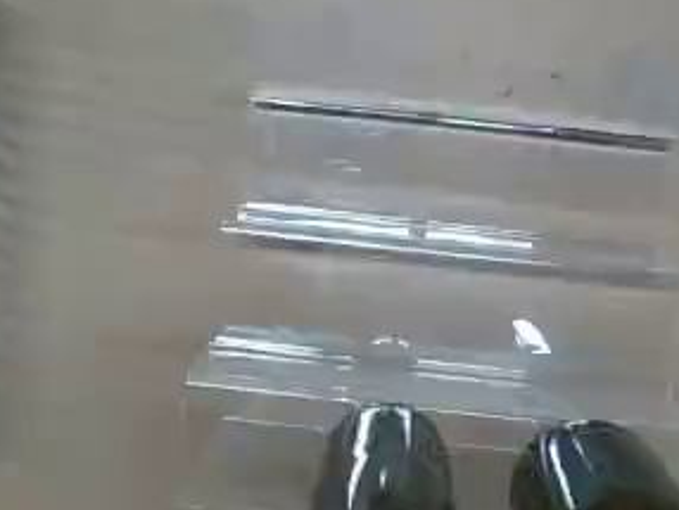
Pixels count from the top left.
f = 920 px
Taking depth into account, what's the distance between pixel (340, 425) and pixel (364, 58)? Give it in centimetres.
Around 26.7 cm, point to point.
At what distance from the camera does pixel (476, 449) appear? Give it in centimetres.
65.8 cm.
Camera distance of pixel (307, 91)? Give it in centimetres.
The camera is 63.7 cm from pixel (307, 91).
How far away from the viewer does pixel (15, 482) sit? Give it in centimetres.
About 68.4 cm from the camera.
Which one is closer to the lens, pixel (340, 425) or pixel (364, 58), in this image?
Pretty sure it's pixel (340, 425).
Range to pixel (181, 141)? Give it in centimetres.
Roughly 64.6 cm from the viewpoint.
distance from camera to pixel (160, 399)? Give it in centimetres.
66.9 cm or so.
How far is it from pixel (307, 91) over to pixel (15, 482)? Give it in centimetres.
approx 35.9 cm
